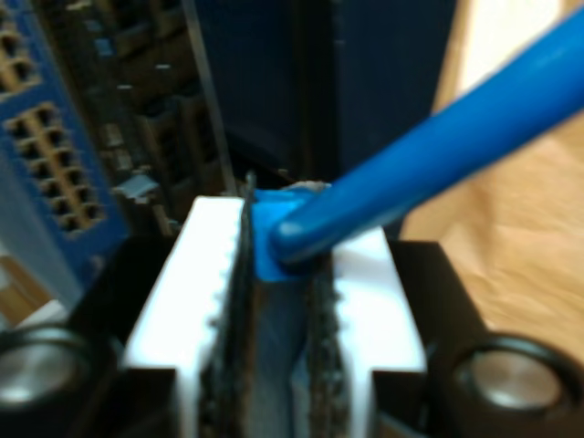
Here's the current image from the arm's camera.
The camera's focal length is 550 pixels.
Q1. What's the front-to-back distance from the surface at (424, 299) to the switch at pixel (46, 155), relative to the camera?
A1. The additional distance from the camera to the switch at pixel (46, 155), beyond the surface at (424, 299), is 23.0 cm.

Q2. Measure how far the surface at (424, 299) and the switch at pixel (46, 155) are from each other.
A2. The estimated distance from the switch at pixel (46, 155) to the surface at (424, 299) is 28.4 cm.

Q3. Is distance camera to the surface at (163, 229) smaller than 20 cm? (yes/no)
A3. No.

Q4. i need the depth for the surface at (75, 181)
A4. The depth of the surface at (75, 181) is 33.0 cm.

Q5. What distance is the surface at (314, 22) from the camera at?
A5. As far as I can tell, the surface at (314, 22) is 43.5 cm from the camera.

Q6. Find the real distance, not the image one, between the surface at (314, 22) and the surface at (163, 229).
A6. The vector from the surface at (314, 22) to the surface at (163, 229) has a length of 19.9 cm.

